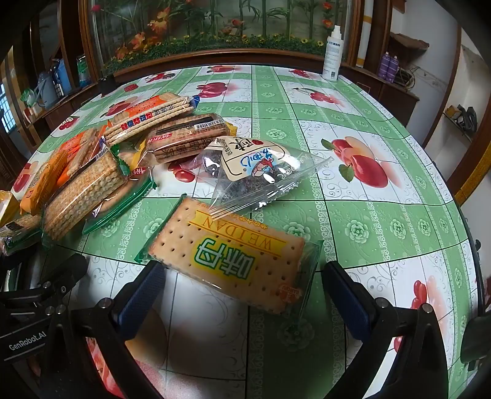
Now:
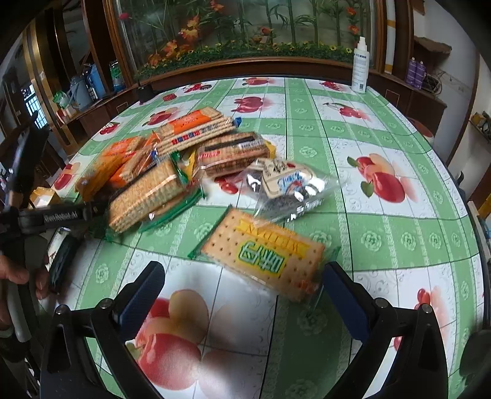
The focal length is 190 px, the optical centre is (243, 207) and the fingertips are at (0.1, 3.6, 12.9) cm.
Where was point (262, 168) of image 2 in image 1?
[222, 148]
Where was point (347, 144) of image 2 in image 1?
[320, 126]
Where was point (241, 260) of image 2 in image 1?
[197, 263]
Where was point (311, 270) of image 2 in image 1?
[290, 272]
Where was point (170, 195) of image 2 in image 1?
[112, 189]
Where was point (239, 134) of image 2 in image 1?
[197, 116]
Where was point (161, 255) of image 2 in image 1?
[108, 260]
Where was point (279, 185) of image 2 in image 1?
[243, 165]
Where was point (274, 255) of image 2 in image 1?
[240, 255]
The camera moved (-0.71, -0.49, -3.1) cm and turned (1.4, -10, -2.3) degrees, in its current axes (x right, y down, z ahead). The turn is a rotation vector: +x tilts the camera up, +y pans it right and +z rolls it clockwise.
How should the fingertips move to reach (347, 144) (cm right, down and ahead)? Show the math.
In image 1: (320, 126)
Lens distortion: too large to triangulate
Depth by eye ~ 22.6 cm
Right of the camera ~ 14.6 cm
Down from the camera ~ -8.8 cm
Offset = (right, down, depth) - fingertips = (14.6, -8.8, 22.6) - (0.1, 3.6, 12.9) = (14.5, -12.4, 9.7) cm
Between the fingers? no
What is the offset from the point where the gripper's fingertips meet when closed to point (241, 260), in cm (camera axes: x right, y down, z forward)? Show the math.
In image 1: (197, 263)
Lens distortion: too large to triangulate
Depth by eye ~ 12.8 cm
Right of the camera = (x - centre x) * depth / focal length = (241 - 243) * 12.8 / 190 = -0.1 cm
Down from the camera = (y - centre y) * depth / focal length = (260 - 207) * 12.8 / 190 = 3.6 cm
Offset = (right, down, depth) - fingertips = (-0.1, 3.6, 12.8) - (0.1, 3.6, 12.9) = (-0.2, 0.0, -0.1) cm
Between the fingers? yes
